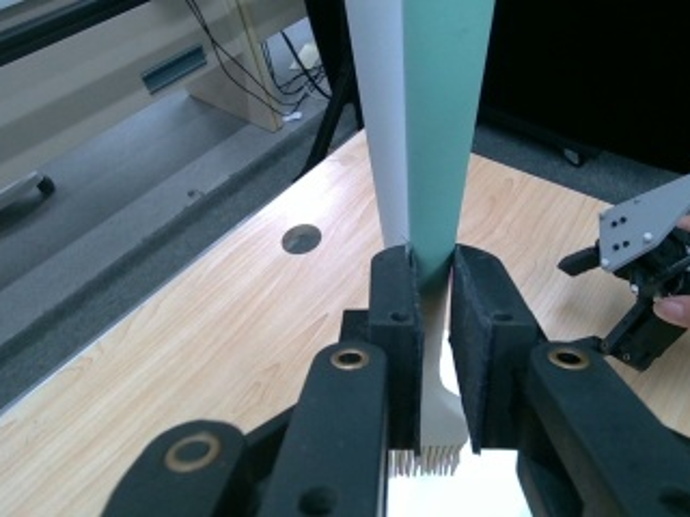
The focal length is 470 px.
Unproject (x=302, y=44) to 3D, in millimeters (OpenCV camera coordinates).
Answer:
(-183, -958, 2107)

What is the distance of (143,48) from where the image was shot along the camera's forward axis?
53.05 inches

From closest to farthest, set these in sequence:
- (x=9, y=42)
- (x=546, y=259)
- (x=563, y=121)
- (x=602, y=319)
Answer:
(x=602, y=319) → (x=546, y=259) → (x=9, y=42) → (x=563, y=121)

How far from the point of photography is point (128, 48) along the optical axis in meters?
1.318

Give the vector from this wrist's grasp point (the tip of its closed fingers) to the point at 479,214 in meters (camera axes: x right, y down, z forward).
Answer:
(0.145, -0.061, 0.445)

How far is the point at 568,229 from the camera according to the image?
1.701ft

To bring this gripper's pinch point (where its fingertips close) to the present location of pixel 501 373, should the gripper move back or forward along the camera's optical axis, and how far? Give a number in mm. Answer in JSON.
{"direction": "back", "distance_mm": 36}

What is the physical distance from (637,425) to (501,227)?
0.512 meters

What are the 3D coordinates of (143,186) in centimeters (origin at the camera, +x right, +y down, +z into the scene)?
(-70.0, -25.3, 169.8)

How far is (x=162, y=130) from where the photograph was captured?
1920mm

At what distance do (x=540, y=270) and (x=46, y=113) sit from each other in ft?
4.245

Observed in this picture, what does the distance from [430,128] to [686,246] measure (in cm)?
33.3

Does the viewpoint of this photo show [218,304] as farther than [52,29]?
No

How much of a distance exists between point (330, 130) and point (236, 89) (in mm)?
518

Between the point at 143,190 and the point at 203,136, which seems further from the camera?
the point at 203,136

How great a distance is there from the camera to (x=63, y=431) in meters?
0.465

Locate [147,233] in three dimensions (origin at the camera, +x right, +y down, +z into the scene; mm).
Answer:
(-618, -79, 1531)

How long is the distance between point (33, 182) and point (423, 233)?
1.931 m

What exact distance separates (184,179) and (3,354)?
73.5cm

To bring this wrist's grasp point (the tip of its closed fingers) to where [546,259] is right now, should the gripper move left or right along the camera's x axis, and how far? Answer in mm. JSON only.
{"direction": "right", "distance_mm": 202}

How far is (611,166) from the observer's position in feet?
4.676

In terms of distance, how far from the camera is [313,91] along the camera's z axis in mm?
1944

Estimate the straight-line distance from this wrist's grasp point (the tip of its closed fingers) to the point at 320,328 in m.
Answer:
0.387

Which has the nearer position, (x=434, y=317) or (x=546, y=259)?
(x=434, y=317)

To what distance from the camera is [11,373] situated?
1.283 m

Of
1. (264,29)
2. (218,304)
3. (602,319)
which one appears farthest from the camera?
(264,29)

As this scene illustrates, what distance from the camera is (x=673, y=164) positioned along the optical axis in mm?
1246
